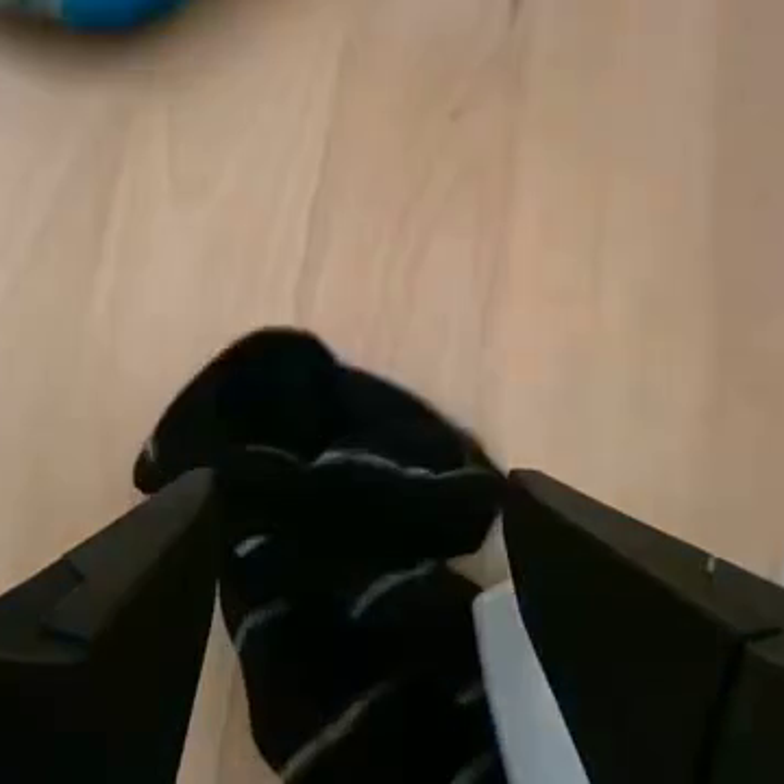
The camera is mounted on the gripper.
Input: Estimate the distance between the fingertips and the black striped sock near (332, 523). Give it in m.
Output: 0.032 m.
